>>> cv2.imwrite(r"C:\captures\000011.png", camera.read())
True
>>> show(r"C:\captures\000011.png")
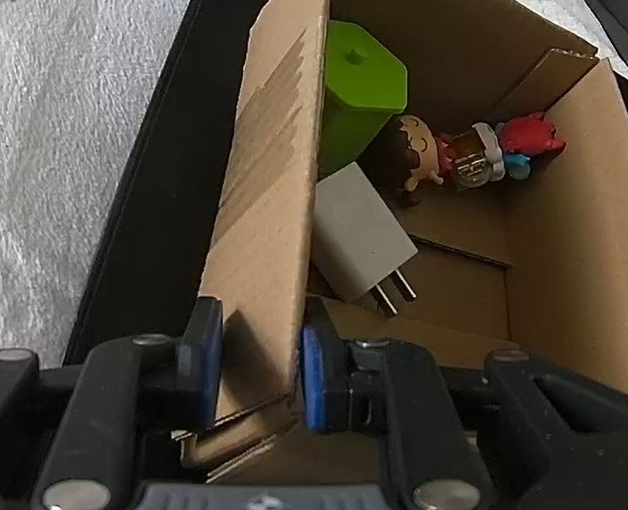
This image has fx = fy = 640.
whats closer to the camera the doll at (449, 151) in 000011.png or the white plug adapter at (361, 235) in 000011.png the white plug adapter
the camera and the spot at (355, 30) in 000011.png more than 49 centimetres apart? no
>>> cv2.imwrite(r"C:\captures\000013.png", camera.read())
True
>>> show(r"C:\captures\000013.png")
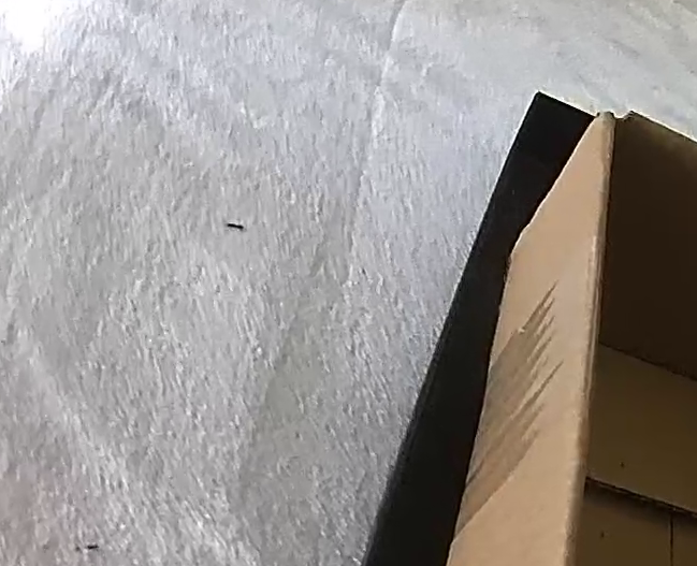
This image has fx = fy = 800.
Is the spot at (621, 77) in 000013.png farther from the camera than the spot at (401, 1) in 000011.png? yes
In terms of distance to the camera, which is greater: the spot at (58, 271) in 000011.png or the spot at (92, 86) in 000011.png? the spot at (92, 86) in 000011.png
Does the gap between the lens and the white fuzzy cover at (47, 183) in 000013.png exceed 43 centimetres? no
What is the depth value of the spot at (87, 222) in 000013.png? 27.8 centimetres
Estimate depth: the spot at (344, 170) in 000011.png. 24.2 centimetres
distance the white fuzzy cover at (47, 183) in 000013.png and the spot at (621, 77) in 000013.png 33.2 centimetres
